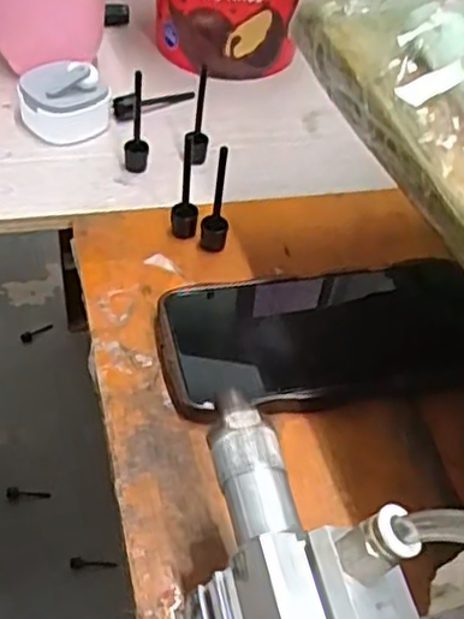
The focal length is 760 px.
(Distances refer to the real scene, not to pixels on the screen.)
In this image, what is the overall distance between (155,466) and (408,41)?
20.3 centimetres

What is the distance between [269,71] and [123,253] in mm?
223

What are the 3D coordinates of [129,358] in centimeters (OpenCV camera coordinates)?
(-5.1, 2.5, 36.8)

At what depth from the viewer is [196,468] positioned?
329 mm

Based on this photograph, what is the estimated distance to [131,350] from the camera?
37.2 centimetres

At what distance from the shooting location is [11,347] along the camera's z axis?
128.5 cm

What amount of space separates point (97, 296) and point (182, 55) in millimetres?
250

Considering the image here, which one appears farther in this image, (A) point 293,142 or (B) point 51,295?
(B) point 51,295

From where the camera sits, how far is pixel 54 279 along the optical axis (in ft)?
4.51

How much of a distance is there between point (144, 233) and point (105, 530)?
2.351 feet

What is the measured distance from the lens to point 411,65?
30.1 cm

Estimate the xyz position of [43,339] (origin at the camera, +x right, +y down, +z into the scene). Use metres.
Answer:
(-0.329, 0.054, 1.302)

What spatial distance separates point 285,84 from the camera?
0.57m

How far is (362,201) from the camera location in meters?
0.47

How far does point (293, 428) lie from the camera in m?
0.35

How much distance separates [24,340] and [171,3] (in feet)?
2.84

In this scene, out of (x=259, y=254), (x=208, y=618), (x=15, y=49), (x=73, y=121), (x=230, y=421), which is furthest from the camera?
(x=15, y=49)

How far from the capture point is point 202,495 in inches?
12.55

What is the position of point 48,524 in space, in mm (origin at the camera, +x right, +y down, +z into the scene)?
(-262, 308, 1048)

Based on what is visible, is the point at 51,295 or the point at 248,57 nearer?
the point at 248,57

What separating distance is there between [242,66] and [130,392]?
29.8 cm

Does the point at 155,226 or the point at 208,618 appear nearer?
the point at 208,618

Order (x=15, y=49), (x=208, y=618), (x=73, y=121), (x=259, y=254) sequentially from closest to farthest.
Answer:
(x=208, y=618)
(x=259, y=254)
(x=73, y=121)
(x=15, y=49)
